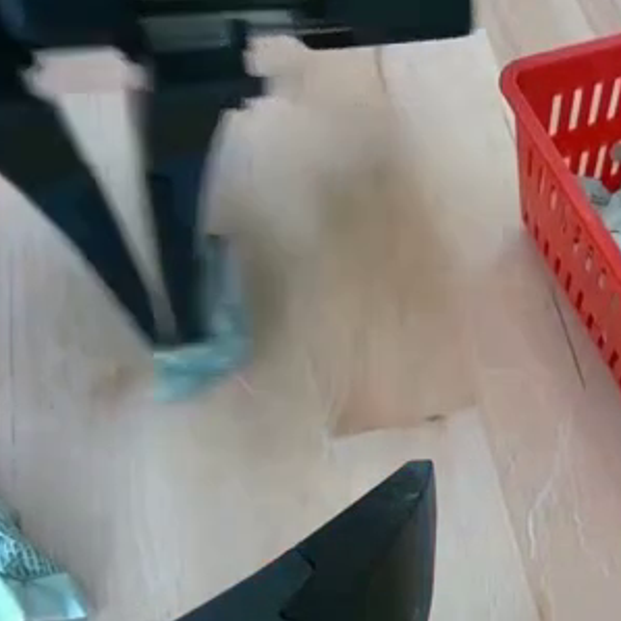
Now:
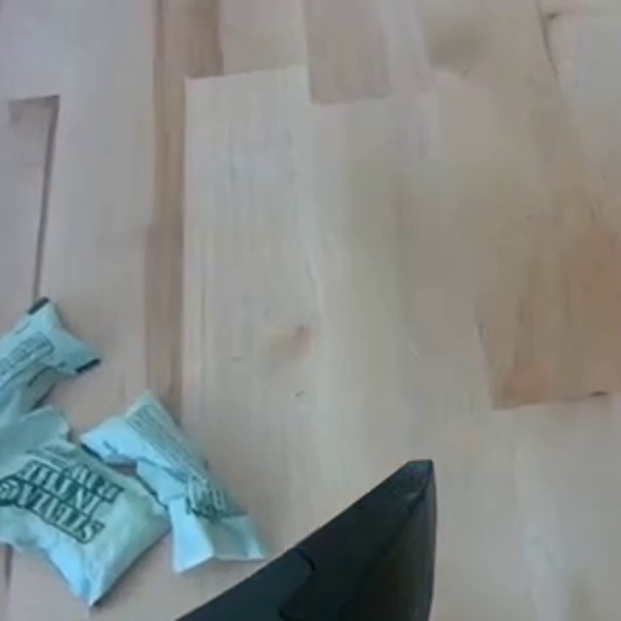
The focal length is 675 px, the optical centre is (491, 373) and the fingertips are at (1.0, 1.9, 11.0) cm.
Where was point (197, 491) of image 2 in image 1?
[4, 553]
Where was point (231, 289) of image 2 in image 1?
[44, 329]
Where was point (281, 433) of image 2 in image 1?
[104, 481]
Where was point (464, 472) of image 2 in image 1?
[301, 503]
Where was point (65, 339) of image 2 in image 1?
out of view
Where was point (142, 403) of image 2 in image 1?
out of view
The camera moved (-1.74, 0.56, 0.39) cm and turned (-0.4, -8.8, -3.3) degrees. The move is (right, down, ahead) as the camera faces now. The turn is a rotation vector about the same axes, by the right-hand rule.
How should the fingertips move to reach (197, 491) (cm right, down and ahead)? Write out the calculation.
In image 1: (4, 553)
Lens distortion: small
Without the rotation = (4, 553) rotated by (0.4, 8.8, 3.3) degrees = (139, 509)
Shift in x = 139 − 197 = -58 px
Pixels from centre = 139 − 491 = -352 px
Depth = (focal length × move right − pixels from centre × move ahead) ÷ shift = (675 × (-1.74) − (-352) × 0.39) ÷ (-58) = (-1174.5 − (-137.28)) ÷ (-58) = -1037.22 ÷ (-58) = 17.9 cm
Right of the camera = (x − centre x) × depth ÷ focal length = (197 − 491) × 17.9 ÷ 675 = -7.8 cm
Down from the camera = (y − centre y) × depth ÷ focal length = (491 − 373) × 17.9 ÷ 675 = 3.1 cm
Offset = (right, down, depth) − fingertips = (-7.8, 3.1, 17.9) − (1.0, 1.9, 11.0) = (-8.8, 1.2, 6.9) cm
Between the fingers? no
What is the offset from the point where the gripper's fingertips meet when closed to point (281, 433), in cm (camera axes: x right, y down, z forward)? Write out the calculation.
In image 1: (104, 481)
Lens distortion: small
Without the rotation = (104, 481) rotated by (0.4, 8.8, 3.3) degrees = (227, 451)
Shift in x = 227 − 281 = -54 px
Pixels from centre = 227 − 491 = -264 px
Depth = (focal length × move right − pixels from centre × move ahead) ÷ shift = (675 × (-1.74) − (-264) × 0.39) ÷ (-54) = (-1174.5 − (-102.96)) ÷ (-54) = -1071.54 ÷ (-54) = 19.8 cm
Right of the camera = (x − centre x) × depth ÷ focal length = (281 − 491) × 19.8 ÷ 675 = -6.2 cm
Down from the camera = (y − centre y) × depth ÷ focal length = (433 − 373) × 19.8 ÷ 675 = 1.8 cm
Offset = (right, down, depth) − fingertips = (-6.2, 1.8, 19.8) − (1.0, 1.9, 11.0) = (-7.2, -0.1, 8.8) cm
Between the fingers? no
